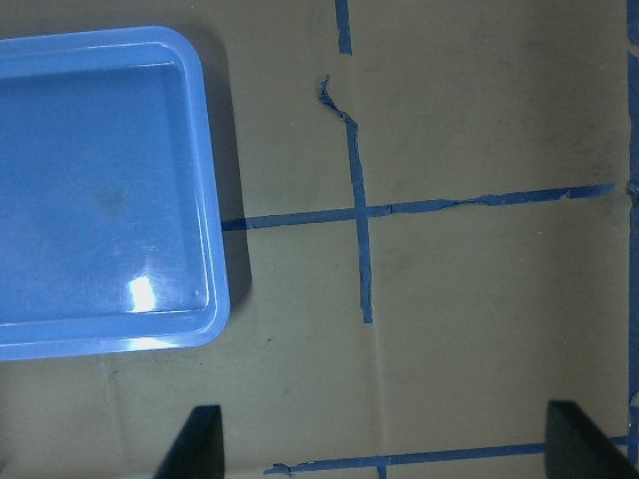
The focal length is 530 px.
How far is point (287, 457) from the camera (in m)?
0.502
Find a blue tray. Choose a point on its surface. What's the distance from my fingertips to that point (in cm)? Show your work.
Where the fingertips would meet: at (382, 417), depth ≈ 16.0 cm
Blue tray: at (100, 257), depth ≈ 47.2 cm
Forward = object depth − fingertip depth = 47.2 − 16.0 = 31.2 cm
Right of the fingertips ≈ -23.1 cm
Down from the fingertips ≈ -2.5 cm
Distance = √(forward² + right² + down²) = √(31.2² + (-23.1)² + (-2.5)²) = 38.9 cm
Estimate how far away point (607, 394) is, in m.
0.486
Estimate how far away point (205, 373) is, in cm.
49.0
